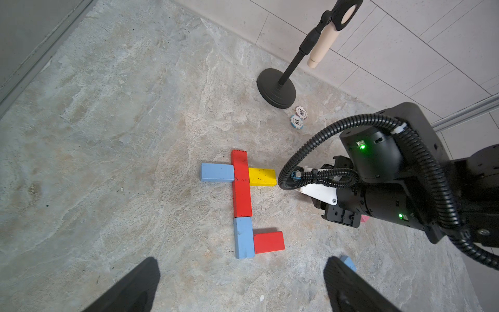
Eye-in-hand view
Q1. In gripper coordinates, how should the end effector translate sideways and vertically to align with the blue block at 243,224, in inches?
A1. Right: 0.1 in and down: 5.2 in

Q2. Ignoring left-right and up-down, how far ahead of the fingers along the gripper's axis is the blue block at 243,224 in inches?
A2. ~6.2 in

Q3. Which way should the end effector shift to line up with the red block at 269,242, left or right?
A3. Right

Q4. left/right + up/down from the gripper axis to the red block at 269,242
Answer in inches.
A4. Right: 1.8 in and down: 6.4 in

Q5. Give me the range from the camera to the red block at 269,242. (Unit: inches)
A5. ~11.9 in

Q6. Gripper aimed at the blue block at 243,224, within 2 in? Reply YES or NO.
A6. NO

